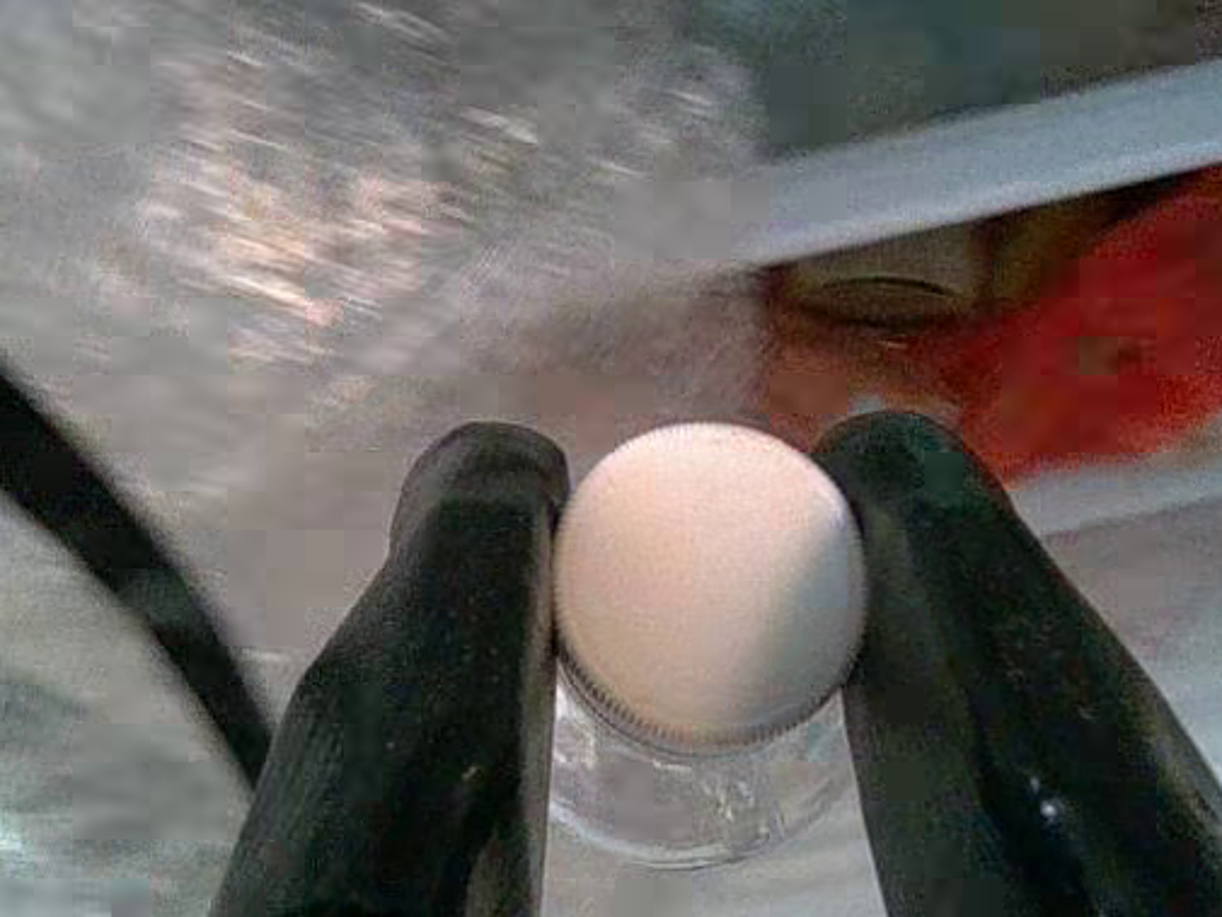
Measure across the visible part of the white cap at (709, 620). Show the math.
True size: about 2.8 cm
Edges: (709, 424), (709, 748)
Size in pixels = 748 - 424 = 324 px
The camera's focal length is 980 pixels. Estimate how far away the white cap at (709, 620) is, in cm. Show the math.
Depth = focal length * true size / size in pixels = 980 * 2.8 / 324 = 8.5 cm
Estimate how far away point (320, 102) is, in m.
0.119
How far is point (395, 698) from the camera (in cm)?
6.1
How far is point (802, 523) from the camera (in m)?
0.084
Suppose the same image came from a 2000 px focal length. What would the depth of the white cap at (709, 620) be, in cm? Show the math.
Depth = focal length * true size / size in pixels = 2000 * 2.8 / 324 = 17.3 cm
